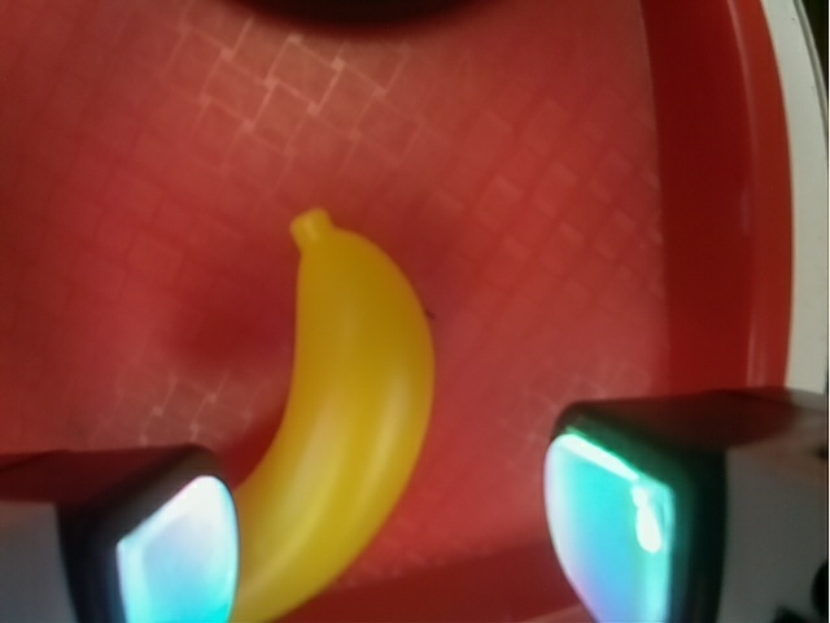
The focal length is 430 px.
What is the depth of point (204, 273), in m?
0.08
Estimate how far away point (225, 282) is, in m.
0.08
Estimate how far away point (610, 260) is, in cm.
8.6
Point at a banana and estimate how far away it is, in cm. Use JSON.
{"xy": [330, 479], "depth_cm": 6.8}
